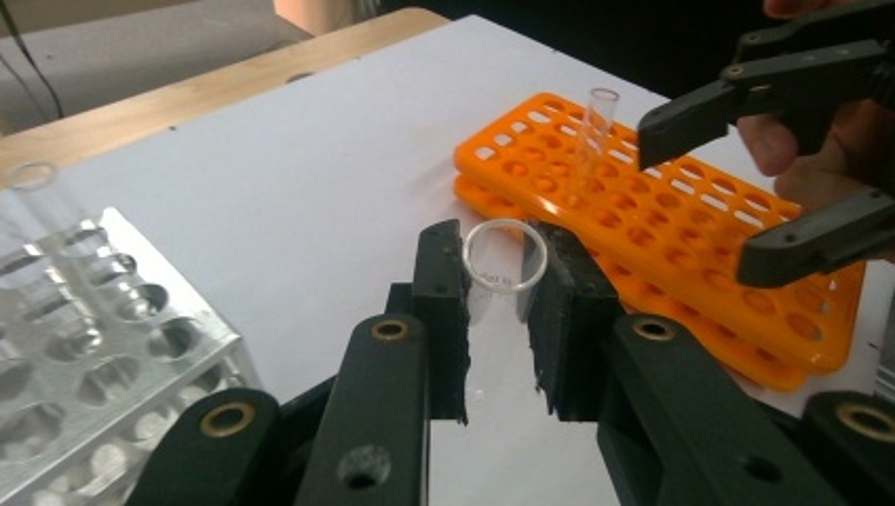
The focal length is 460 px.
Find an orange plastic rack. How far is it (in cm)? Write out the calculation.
Location: (663, 220)
Endpoints: (491, 123), (849, 339)
Apparent size = √((849 - 491)² + (339 - 123)²) = 418 px
Real size ≈ 24.1 cm
Distance = focal length · real size / apparent size = 460 · 24.1 / 418 = 26.5 cm
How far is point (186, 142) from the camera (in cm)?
36.2
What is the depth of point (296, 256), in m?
0.296
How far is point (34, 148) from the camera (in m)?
0.370
